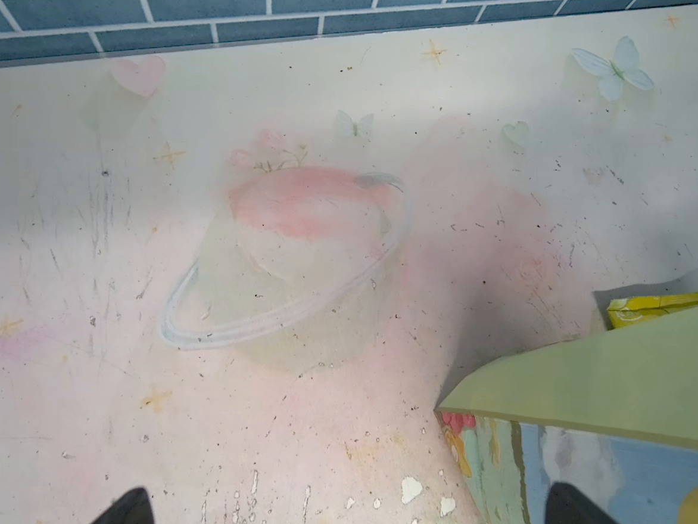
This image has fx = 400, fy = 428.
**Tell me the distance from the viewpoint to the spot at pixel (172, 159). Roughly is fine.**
40 centimetres.

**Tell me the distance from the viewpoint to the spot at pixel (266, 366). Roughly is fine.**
36 centimetres.

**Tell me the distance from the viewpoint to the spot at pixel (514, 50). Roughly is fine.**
51 centimetres.

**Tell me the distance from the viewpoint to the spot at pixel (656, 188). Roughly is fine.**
49 centimetres.

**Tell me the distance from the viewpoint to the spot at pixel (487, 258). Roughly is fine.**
42 centimetres.

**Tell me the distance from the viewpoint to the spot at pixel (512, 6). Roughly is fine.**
52 centimetres.

